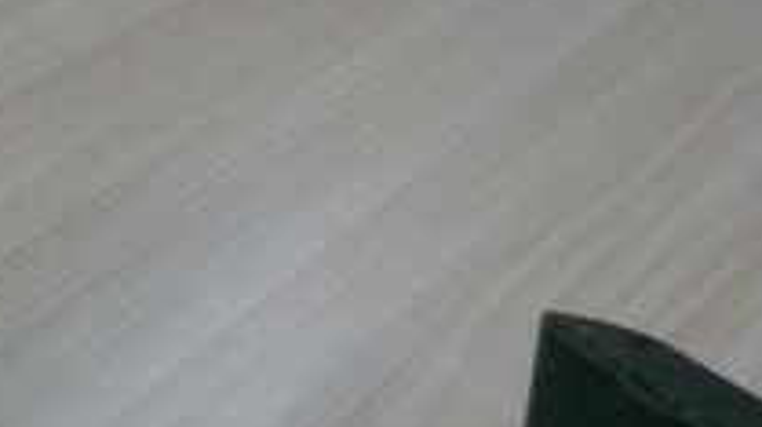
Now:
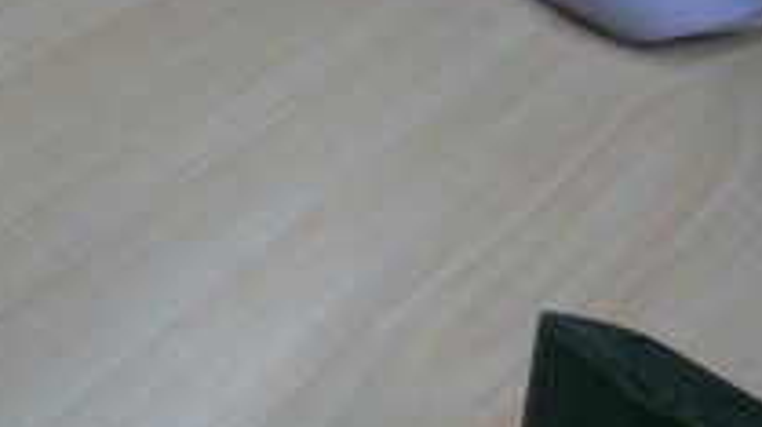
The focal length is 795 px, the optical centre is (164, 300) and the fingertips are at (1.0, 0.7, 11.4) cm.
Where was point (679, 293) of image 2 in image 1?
out of view
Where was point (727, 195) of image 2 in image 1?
out of view
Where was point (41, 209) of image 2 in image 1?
[138, 175]
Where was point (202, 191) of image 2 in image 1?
[298, 161]
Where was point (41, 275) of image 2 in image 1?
[141, 239]
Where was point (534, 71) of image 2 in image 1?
[634, 47]
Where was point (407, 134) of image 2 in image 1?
[504, 109]
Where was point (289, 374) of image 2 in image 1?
[392, 344]
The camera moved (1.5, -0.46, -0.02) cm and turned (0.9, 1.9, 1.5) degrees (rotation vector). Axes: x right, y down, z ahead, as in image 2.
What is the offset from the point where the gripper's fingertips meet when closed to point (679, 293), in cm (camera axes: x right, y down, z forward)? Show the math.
Match in image 1: out of view, so can't triangulate
Estimated depth ≈ 17.4 cm
Right of the camera = (x − centre x) × depth ÷ focal length = (679 − 164) × 17.4 ÷ 795 = 11.3 cm
Down from the camera = (y − centre y) × depth ÷ focal length = (293 − 300) × 17.4 ÷ 795 = -0.2 cm
From the fingertips = (right, down, depth) − fingertips = (11.3, -0.2, 17.4) − (1.0, 0.7, 11.4) = (10.3, -0.9, 6.0) cm
Is that point where the fingertips would close? no
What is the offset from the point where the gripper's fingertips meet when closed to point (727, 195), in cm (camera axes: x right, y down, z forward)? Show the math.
Match in image 1: out of view, so can't triangulate
Estimated depth ≈ 19.1 cm
Right of the camera ≈ 13.7 cm
Down from the camera ≈ -2.5 cm
From the fingertips = (right, down, depth) − fingertips = (13.7, -2.5, 19.1) − (1.0, 0.7, 11.4) = (12.7, -3.2, 7.7) cm
Is that point where the fingertips would close? no
